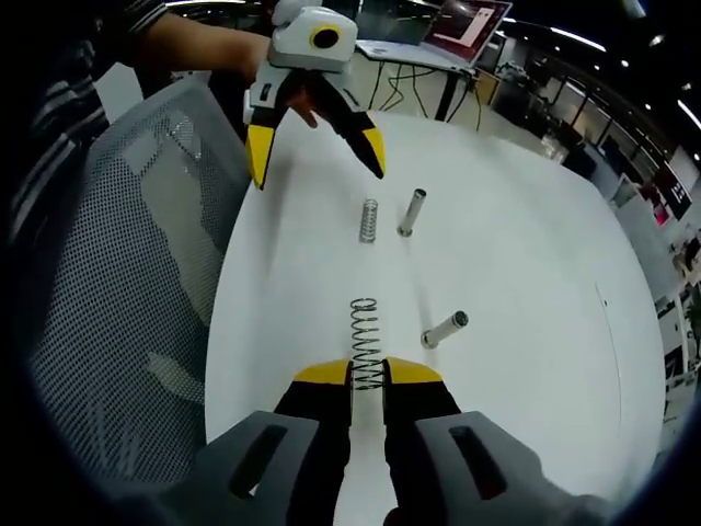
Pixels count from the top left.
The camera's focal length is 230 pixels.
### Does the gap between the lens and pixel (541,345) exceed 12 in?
No.

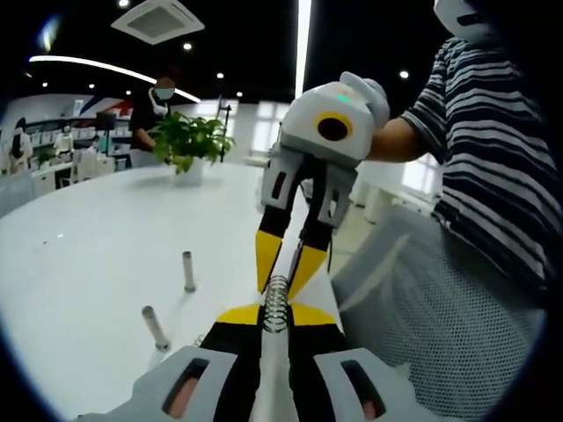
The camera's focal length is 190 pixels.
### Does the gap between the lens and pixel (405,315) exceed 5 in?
Yes.

